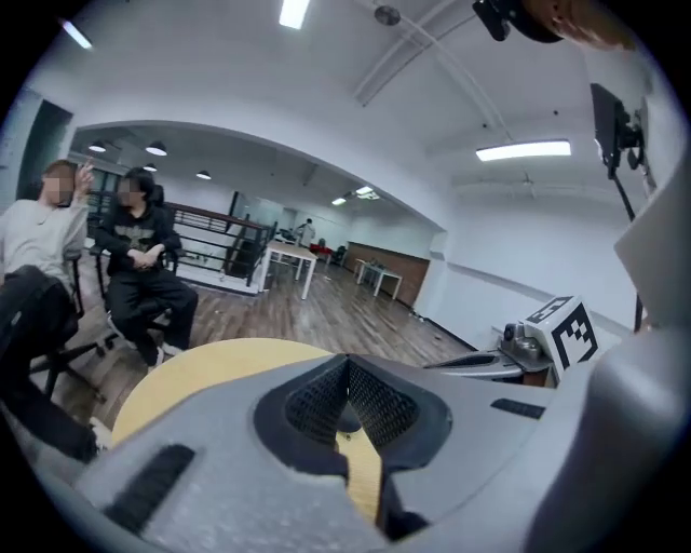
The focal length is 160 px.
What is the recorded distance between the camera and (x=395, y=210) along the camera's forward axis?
496.2 centimetres

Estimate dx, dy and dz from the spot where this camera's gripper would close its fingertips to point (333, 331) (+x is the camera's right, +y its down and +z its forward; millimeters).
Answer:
(-166, 653, 1883)

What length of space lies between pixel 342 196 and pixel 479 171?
3.96 metres

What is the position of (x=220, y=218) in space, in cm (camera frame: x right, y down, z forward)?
(-167.4, -75.9, 181.7)

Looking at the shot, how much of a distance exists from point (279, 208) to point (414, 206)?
4.42 m

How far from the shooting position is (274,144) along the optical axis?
1.72m

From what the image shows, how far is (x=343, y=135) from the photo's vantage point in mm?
1955

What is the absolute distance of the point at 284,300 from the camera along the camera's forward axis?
2353 millimetres

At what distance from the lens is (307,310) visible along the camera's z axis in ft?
7.57

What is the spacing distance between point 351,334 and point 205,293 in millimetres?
1962

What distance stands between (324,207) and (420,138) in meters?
3.71

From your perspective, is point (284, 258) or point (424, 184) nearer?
point (424, 184)

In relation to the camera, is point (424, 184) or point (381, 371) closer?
point (381, 371)

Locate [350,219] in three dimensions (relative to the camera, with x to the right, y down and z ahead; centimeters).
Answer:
(17.1, -199.7, 570.1)

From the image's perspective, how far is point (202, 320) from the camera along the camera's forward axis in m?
1.25

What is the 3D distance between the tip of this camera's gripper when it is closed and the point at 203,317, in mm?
1885

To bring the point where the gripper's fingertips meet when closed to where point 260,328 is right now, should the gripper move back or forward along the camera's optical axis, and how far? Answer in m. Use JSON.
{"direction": "forward", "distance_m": 1.411}

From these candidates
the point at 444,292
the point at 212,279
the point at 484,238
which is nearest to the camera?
the point at 212,279

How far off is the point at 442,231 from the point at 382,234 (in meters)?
2.29

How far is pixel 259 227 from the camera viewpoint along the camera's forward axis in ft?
6.57

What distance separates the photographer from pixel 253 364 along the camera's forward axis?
336 millimetres

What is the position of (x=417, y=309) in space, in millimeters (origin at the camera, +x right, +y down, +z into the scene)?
(1736, 833, 3728)

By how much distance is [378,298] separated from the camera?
4183 mm

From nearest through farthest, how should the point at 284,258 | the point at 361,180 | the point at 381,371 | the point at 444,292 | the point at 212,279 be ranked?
the point at 381,371 → the point at 212,279 → the point at 361,180 → the point at 444,292 → the point at 284,258

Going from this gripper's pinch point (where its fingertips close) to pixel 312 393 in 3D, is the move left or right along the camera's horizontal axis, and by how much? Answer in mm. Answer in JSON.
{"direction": "left", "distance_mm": 24}

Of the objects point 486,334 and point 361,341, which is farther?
point 486,334
